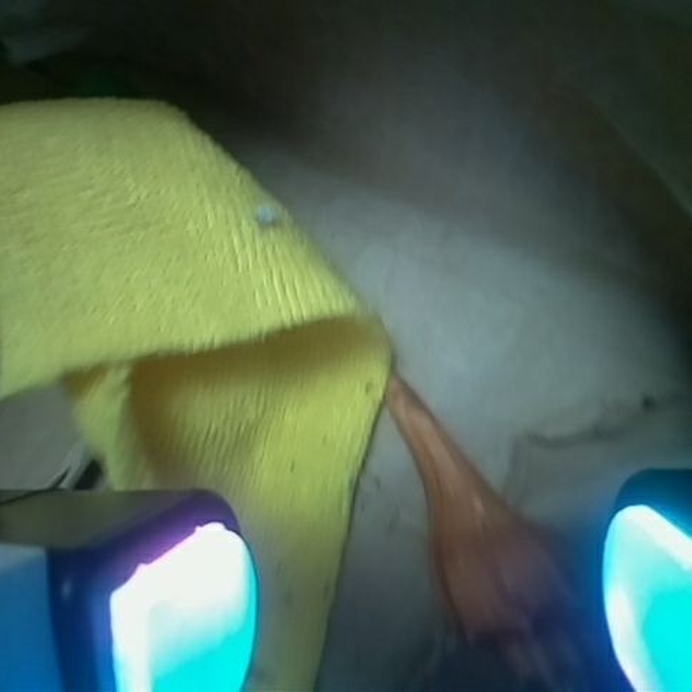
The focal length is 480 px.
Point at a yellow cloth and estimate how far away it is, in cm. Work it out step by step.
Location: (140, 274)
Edge pixels: (89, 443), (311, 248)
Apparent size = sqrt((311 - 89)**2 + (443 - 248)**2) = 295 px
True size ~ 6.0 cm
Distance from the camera = focal length * true size / apparent size = 480 * 6.0 / 295 = 9.8 cm
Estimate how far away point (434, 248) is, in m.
0.128
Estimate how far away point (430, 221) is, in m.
0.128
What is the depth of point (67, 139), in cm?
8.8
